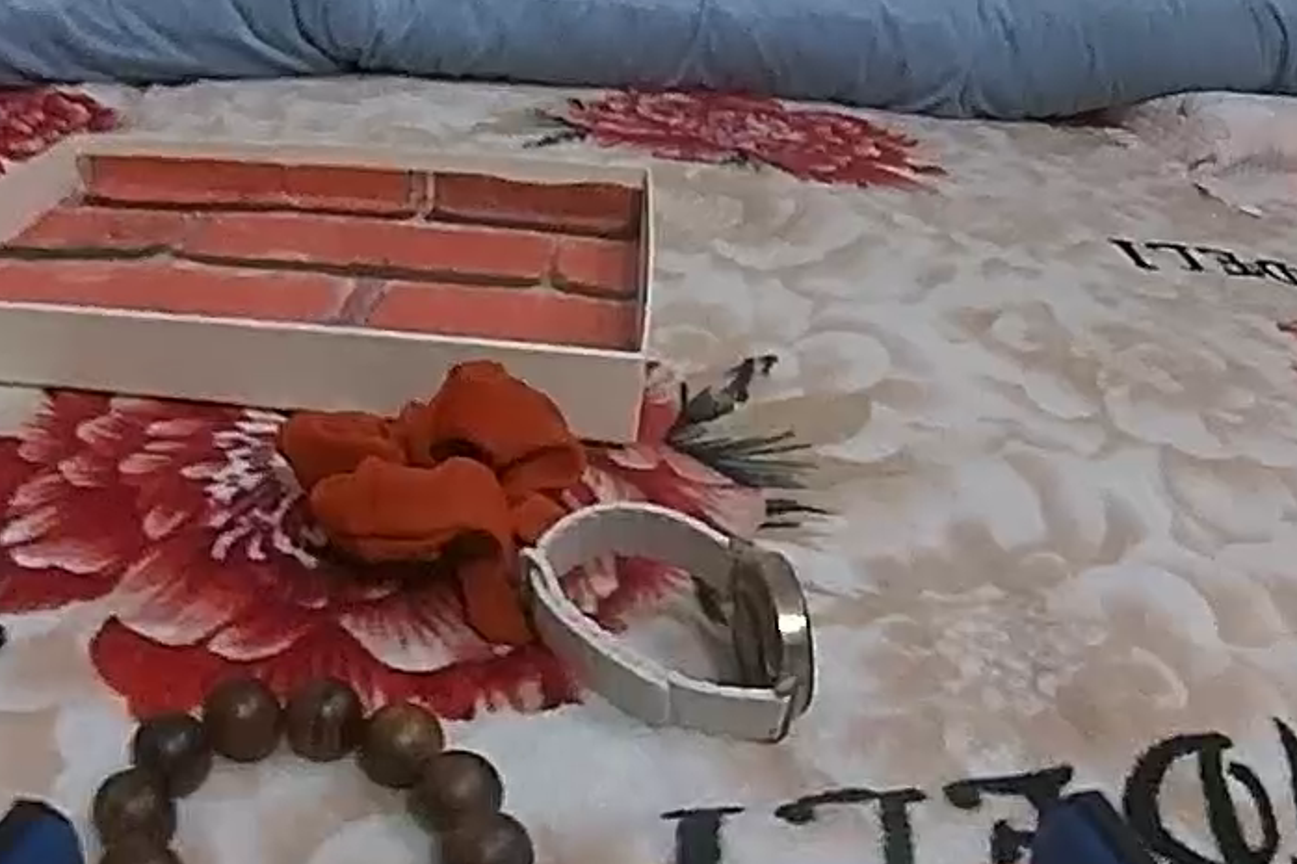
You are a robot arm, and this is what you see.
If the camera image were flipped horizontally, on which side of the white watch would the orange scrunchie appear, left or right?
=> Right
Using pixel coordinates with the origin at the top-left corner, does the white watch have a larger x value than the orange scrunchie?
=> Yes
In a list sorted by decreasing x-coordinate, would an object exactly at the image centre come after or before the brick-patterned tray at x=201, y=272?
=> Before
